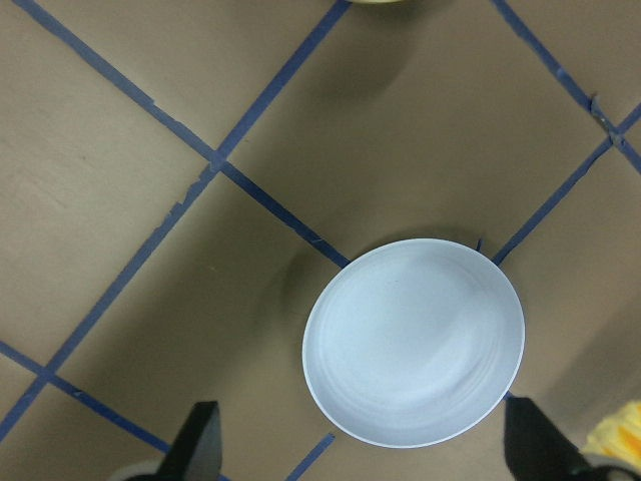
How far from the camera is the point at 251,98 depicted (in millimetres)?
363

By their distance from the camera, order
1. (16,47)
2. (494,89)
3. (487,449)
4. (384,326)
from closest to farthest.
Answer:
(16,47)
(494,89)
(384,326)
(487,449)

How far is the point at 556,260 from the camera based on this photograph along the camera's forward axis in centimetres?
43.2

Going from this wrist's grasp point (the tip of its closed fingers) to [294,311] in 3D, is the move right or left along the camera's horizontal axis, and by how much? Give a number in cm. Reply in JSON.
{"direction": "left", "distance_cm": 3.8}

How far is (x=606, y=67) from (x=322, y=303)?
31.2cm

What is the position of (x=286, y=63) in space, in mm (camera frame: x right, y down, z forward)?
(-28, -138, 359)

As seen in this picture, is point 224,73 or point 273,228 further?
point 273,228

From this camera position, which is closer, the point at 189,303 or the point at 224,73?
the point at 224,73

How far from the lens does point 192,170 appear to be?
37.2 cm

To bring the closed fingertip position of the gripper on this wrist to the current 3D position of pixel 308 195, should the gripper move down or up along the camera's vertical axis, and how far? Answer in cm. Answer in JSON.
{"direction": "up", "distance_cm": 9.6}

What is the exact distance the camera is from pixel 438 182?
1.310ft

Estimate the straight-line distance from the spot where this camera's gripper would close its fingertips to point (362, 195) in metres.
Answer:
0.25

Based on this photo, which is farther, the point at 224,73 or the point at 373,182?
the point at 373,182

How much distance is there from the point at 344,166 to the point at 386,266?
0.09m

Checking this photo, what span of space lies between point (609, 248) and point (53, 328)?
19.75 inches

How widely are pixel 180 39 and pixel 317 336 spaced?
26.5 cm

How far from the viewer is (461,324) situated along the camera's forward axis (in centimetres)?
43.3

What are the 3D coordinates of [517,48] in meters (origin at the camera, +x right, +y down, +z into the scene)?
(0.158, -0.158, 0.378)

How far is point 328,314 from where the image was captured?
16.20 inches

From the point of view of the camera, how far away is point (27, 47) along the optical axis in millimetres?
336

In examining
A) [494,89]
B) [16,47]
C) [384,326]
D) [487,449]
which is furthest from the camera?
[487,449]

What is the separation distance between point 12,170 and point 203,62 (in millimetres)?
169

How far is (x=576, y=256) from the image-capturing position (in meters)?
0.43

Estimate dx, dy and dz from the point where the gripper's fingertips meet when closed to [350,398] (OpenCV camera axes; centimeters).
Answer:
(1.3, 8.8, 27.4)

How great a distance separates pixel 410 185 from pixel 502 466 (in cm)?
31.9

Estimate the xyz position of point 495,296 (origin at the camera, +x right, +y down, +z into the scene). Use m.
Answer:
(0.156, 0.049, 0.421)

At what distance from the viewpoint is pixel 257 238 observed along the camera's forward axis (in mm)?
392
